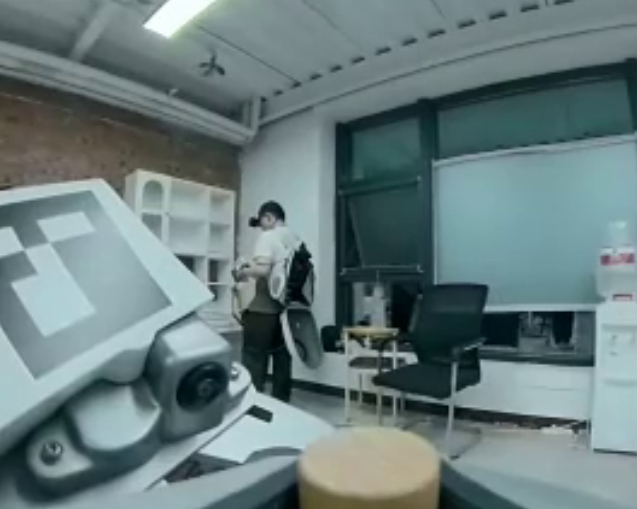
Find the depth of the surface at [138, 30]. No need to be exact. Close to 2.5 m.
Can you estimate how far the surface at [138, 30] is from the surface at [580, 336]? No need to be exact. I'd say 4.0 m.
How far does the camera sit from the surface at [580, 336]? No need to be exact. Somewhere near 2.1 m.
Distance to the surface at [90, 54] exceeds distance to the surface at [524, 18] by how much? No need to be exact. The surface at [90, 54] sits 0.6 m further back.
